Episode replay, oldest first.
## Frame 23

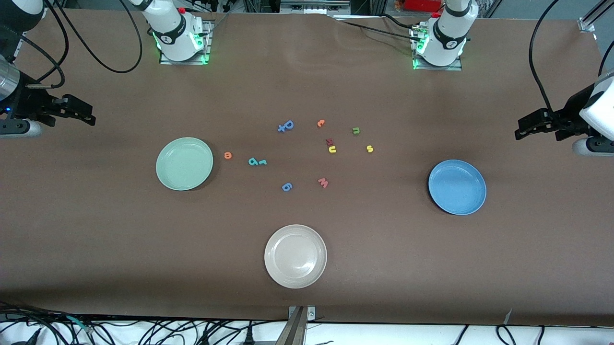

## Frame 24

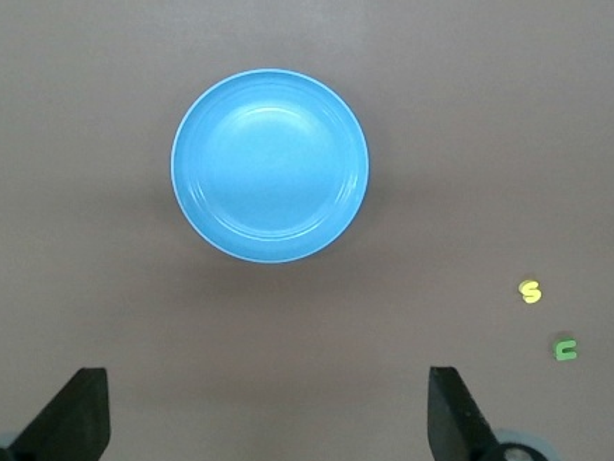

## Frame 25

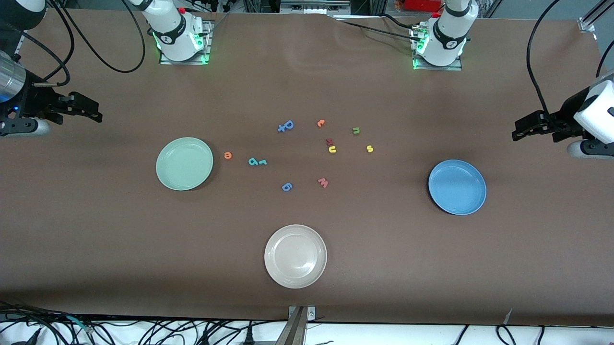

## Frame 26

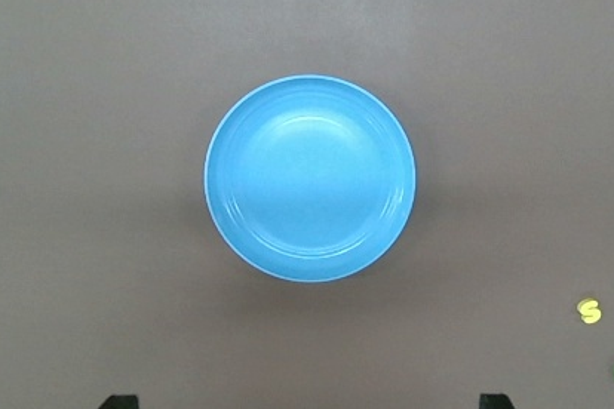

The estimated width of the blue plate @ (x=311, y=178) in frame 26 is 7.8 inches.
